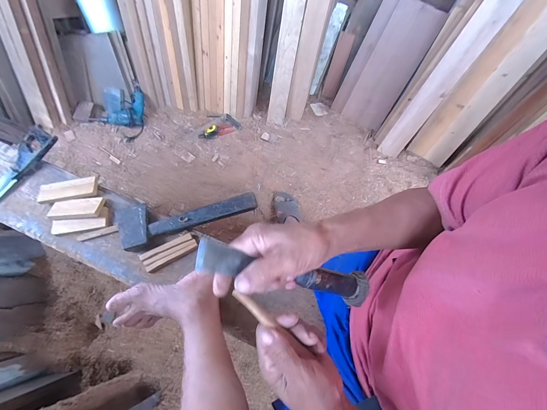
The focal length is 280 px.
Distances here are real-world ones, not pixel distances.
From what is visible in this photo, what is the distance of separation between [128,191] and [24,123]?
662mm

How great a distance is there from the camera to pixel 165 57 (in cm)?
131.2

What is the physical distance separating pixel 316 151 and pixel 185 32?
0.81 m

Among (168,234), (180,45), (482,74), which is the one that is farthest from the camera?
(180,45)

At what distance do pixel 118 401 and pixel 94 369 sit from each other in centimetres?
19.8

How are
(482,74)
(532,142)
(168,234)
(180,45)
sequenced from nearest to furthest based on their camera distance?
(532,142)
(168,234)
(482,74)
(180,45)

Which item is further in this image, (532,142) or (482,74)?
(482,74)

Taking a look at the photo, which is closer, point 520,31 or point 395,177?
point 520,31

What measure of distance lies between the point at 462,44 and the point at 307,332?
4.070 ft

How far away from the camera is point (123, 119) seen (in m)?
1.42

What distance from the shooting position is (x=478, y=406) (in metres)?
0.22

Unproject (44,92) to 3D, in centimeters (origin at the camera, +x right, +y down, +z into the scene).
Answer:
(-108.3, -53.1, 130.7)

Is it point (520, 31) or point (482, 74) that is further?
point (482, 74)

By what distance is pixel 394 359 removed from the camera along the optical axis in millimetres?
332

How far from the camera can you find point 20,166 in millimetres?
715

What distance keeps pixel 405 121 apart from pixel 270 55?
29.70 inches

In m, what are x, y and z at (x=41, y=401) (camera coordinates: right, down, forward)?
(-0.675, 0.572, 0.801)

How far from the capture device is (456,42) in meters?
1.05

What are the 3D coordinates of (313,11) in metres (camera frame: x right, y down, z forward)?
(0.161, -0.780, 1.113)

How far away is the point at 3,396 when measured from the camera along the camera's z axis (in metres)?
0.76

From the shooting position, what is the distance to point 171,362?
94.6 cm

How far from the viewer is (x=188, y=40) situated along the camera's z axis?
48.76 inches

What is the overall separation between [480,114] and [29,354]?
6.390 feet
